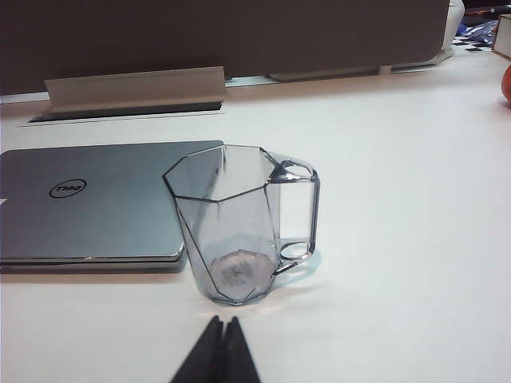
How far is it, along the gripper's heading, from the fingertips to the laptop at pixel 84,209?
Answer:
About 245 millimeters along the axis.
How far does the laptop at pixel 84,209 sit to either side of the jaws?
Answer:
From here, 178 millimeters to the left.
